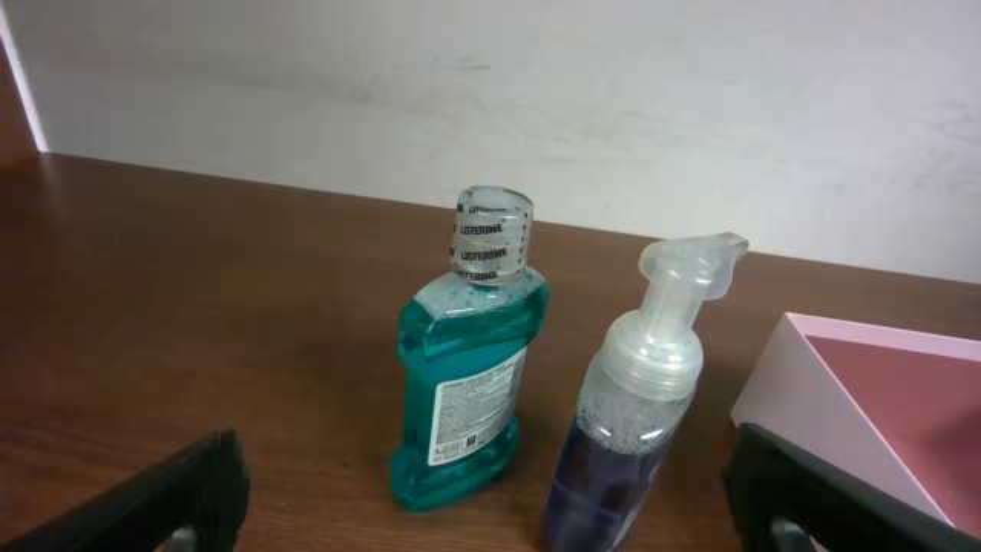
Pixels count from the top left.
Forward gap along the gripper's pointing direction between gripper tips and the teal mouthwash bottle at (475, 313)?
about 0.107 meters
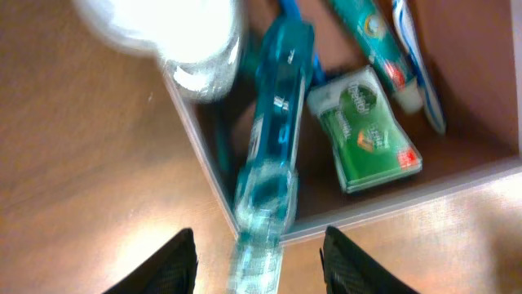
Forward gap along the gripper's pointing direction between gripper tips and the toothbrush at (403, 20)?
about 0.167 meters
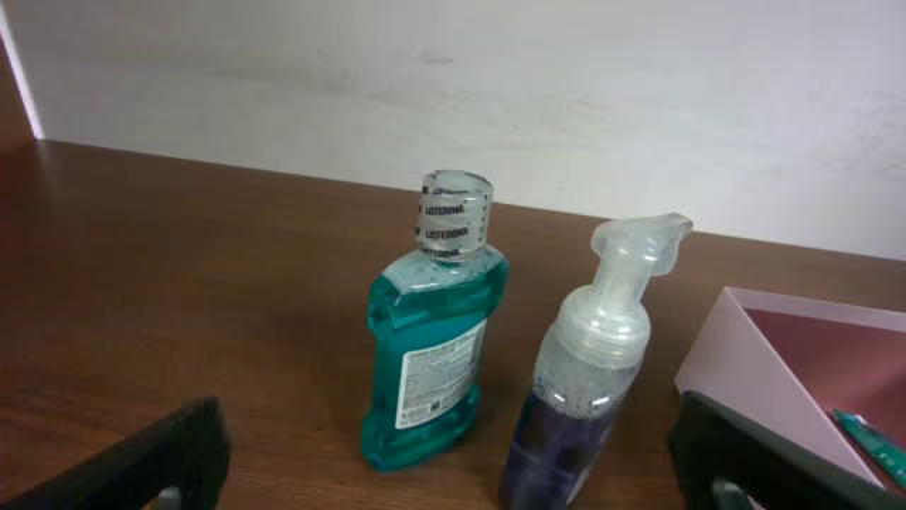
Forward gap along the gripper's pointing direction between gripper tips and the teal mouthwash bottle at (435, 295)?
about 0.105 meters
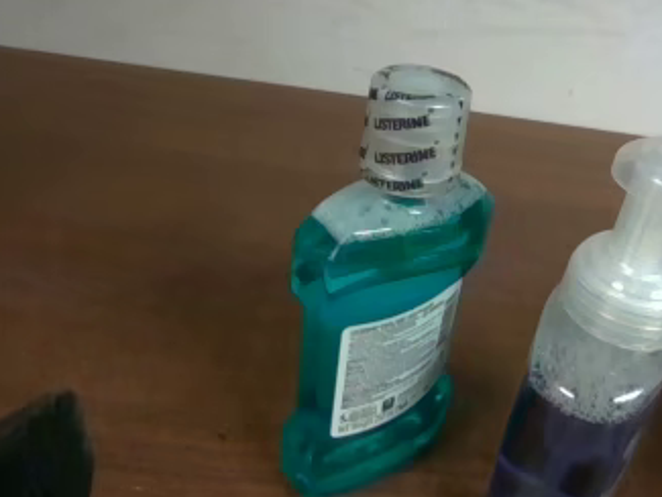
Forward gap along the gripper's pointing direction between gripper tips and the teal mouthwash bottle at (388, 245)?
about 0.105 meters
